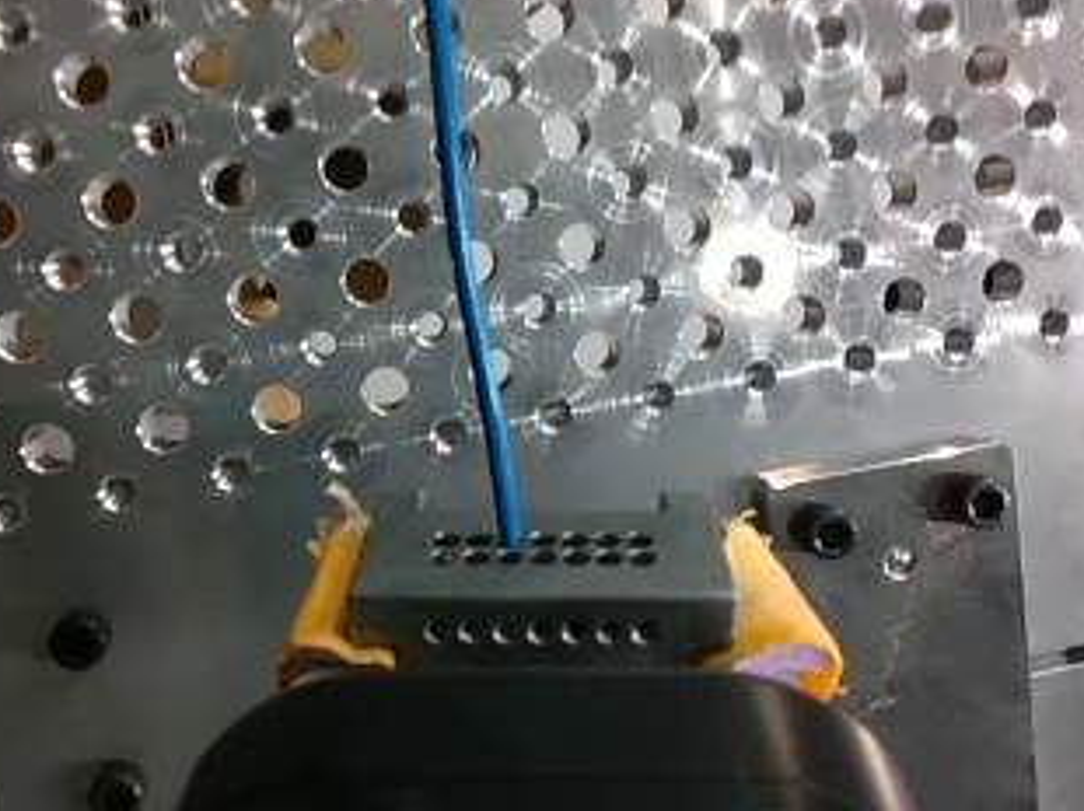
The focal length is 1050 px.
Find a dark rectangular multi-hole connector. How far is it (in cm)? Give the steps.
Pixel: (610, 592)
Endpoints: (354, 584), (728, 579)
Size in the image = √((728 − 354)² + (584 − 579)²) = 374 px
Actual size ≈ 3.9 cm
Depth = focal length × actual size / size in the image = 1050 × 3.9 / 374 = 10.9 cm
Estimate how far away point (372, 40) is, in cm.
18.3
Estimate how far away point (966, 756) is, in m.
0.216
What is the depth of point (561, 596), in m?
0.107
